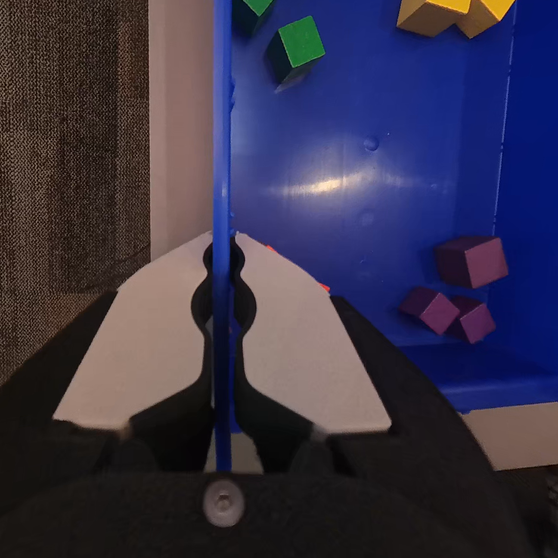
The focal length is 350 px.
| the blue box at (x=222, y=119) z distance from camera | 10 centimetres |
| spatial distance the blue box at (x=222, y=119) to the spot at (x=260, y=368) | 7 centimetres |
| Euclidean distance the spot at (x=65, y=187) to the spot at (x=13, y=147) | 15 centimetres |
